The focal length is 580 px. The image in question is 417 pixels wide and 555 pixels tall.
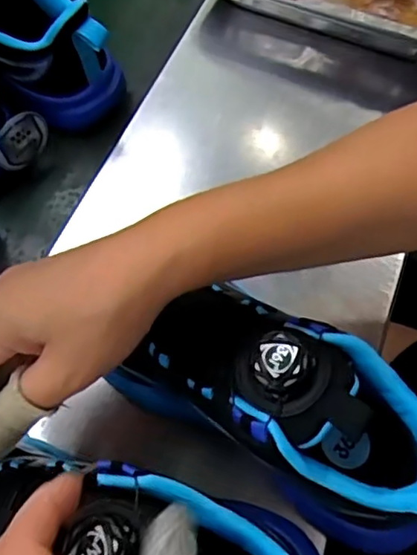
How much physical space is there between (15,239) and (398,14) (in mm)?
350

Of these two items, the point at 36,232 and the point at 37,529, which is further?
the point at 36,232

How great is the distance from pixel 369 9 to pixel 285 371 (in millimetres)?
325

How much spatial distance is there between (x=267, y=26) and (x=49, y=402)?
15.92 inches

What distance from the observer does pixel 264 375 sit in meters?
0.272

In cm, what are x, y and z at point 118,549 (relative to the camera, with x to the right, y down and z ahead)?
(-3.5, 10.4, 24.4)

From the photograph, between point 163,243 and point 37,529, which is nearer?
point 37,529

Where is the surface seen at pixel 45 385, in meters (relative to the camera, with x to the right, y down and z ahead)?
(-0.069, 0.045, 0.253)

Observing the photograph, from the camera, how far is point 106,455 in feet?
1.229

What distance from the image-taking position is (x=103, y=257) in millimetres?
249

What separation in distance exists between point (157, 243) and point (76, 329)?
4.8cm

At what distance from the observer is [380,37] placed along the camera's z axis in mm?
459

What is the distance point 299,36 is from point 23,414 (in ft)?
1.353

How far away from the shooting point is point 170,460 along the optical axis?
38.3 centimetres

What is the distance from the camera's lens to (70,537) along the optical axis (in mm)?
251

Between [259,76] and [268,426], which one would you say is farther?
[259,76]

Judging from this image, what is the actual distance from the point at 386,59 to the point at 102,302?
38.5 centimetres

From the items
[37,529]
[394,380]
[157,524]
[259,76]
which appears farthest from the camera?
[259,76]

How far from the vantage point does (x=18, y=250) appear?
44.2cm

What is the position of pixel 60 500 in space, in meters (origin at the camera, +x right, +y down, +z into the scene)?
(-0.056, 0.082, 0.233)

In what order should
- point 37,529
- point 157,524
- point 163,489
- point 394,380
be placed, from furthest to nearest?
point 394,380, point 163,489, point 157,524, point 37,529

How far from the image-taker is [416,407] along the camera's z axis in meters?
0.295

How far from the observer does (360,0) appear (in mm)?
441
